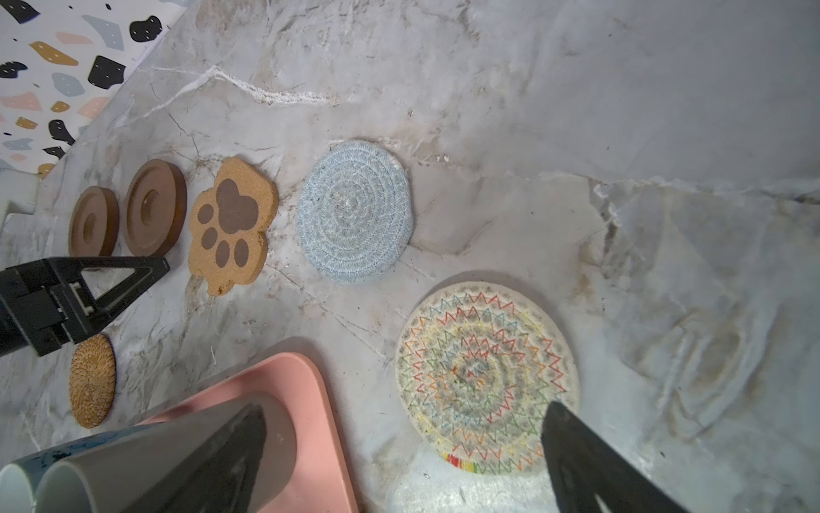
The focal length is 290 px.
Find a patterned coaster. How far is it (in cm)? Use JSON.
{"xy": [485, 362], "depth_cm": 17.3}
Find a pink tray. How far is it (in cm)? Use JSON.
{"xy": [317, 490], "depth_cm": 21.5}
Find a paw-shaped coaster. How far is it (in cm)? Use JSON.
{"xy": [235, 209], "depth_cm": 27.6}
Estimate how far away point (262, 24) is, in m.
0.295
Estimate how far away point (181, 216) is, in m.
0.316
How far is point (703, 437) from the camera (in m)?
0.136
